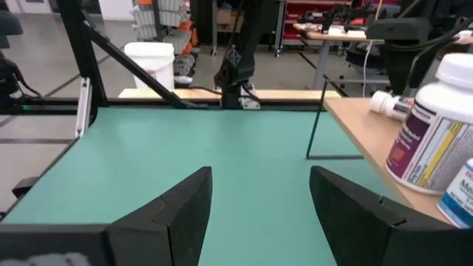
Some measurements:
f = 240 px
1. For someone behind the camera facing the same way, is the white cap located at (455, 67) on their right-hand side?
yes
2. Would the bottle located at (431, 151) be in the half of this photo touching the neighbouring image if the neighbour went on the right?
yes
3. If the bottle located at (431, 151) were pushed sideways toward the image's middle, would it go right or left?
left
